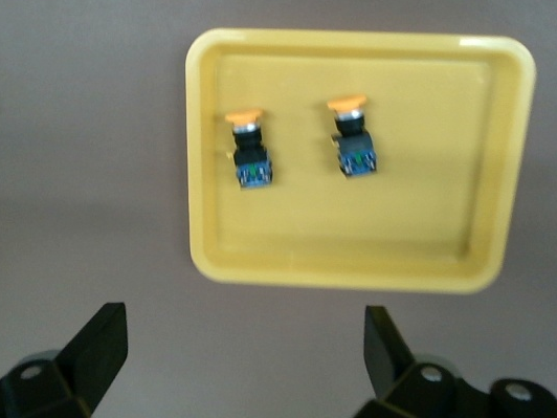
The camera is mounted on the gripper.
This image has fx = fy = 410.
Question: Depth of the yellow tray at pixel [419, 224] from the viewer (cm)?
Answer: 45.4

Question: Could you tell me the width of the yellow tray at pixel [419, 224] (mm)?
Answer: 339

